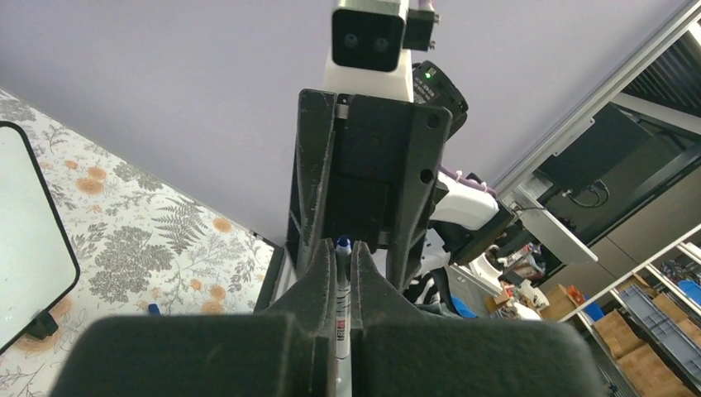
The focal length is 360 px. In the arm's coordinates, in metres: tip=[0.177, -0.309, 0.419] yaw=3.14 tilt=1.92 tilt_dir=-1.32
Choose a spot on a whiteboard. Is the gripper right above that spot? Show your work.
Whiteboard: at (37, 262)
Spot straight below the gripper: below the picture
Error right in the picture ≈ -0.195 m
Error up in the picture ≈ 0.196 m
Picture right, in the arm's axes = (cos(yaw), sin(yaw)) = (cos(3.14), sin(3.14)) = (-1.000, 0.002)
Picture up, in the arm's axes = (-sin(yaw), cos(yaw)) = (-0.002, -1.000)
Move = error right * picture right + error up * picture up = -0.195 * (-1.000, 0.002) + 0.196 * (-0.002, -1.000) = (0.195, -0.196) m
Goal = tip + move = (0.177, -0.309) + (0.195, -0.196) = (0.372, -0.505) m
Distance to move = sqrt(0.195^2 + (-0.196)^2) = 0.276 m
Lined up (within 0.02 m)? 0.276 >= 0.02, so no
